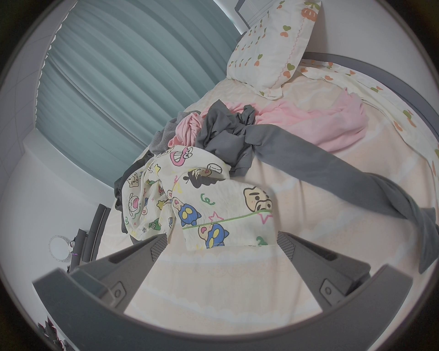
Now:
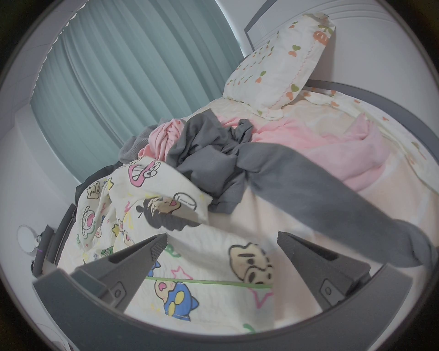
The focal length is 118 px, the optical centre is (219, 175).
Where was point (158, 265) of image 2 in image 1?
[200, 216]
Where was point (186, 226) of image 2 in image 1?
[217, 181]
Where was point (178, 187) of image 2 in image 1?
[209, 160]
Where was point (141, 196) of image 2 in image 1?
[184, 171]
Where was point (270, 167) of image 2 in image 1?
[266, 140]
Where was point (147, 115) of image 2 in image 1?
[157, 108]
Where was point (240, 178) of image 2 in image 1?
[249, 150]
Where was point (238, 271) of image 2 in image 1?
[251, 206]
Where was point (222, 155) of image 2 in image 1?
[234, 136]
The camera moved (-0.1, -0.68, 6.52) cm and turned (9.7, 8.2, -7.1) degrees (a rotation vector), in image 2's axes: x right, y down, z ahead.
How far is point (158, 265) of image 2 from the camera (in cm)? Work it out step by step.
Same point in image 1: (200, 216)
Lens distortion: too large to triangulate
Depth by eye ~ 9.6 cm
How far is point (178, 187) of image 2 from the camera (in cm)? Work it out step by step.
Same point in image 1: (209, 160)
Lens distortion: small
Corrected for the turn = (209, 160) rotated by (-9.7, -8.2, 7.1) degrees = (193, 178)
Shift in x = 193 - 178 = 15 px
Pixels from centre = 193 - 219 = -26 px
Depth = (focal length * move right - pixels from centre * move ahead) / shift = (118 * (-0.1) - (-26) * 6.52) / 15 = (-11.8 - (-169.52)) / 15 = 157.72 / 15 = 10.5 cm
